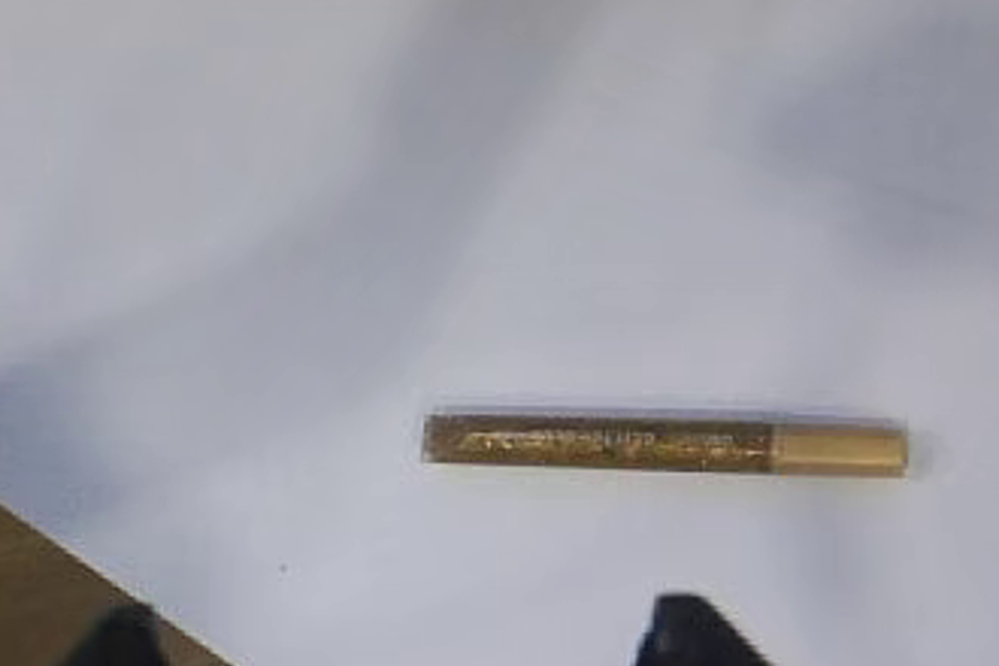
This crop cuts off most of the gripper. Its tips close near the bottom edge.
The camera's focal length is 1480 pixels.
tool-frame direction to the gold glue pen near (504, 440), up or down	Down.
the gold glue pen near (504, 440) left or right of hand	Right.
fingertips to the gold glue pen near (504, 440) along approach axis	26.3 cm.
